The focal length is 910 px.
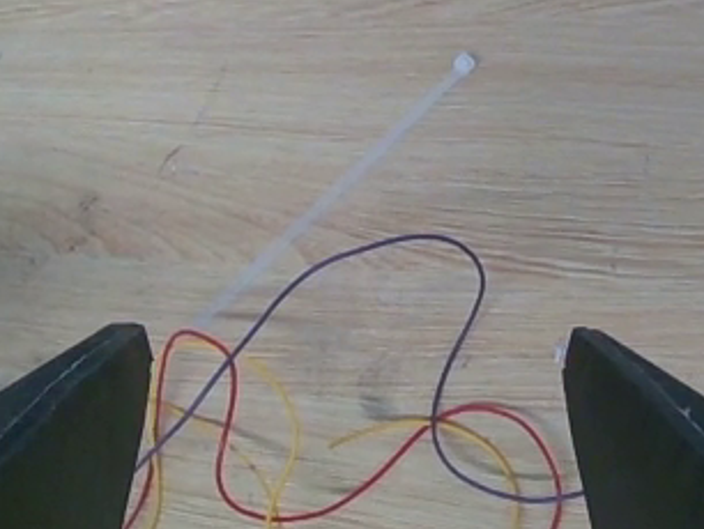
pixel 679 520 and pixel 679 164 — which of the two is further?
pixel 679 164

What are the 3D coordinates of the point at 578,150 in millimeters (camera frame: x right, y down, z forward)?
(94, -47, 370)

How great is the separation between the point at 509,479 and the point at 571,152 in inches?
5.31

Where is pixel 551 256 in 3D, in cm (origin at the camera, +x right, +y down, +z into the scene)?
(8.0, -0.3, 35.9)

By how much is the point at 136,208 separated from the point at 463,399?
0.17 metres

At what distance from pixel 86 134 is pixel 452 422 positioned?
0.718ft

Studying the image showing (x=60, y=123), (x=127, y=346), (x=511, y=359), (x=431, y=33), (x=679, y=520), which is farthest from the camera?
(x=60, y=123)

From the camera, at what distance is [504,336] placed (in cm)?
35.3

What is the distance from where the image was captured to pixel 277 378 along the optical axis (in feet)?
1.21

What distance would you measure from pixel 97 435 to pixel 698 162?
29.8 cm

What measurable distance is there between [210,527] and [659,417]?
0.28m

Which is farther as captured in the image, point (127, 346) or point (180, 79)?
point (180, 79)

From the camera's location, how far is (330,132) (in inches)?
15.72

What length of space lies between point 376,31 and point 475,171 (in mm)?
85

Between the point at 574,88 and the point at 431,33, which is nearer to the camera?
the point at 574,88

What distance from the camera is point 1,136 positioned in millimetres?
438

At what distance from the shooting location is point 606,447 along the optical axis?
12.7 centimetres

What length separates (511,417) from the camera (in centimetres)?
34.1

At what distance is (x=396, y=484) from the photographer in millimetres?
345

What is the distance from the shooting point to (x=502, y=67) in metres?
0.39

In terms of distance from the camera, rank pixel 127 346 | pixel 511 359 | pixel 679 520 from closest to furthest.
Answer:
pixel 679 520, pixel 127 346, pixel 511 359

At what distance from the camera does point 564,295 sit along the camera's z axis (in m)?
0.35

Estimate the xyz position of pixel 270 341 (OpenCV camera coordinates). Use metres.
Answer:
(-0.033, 0.031, 0.374)
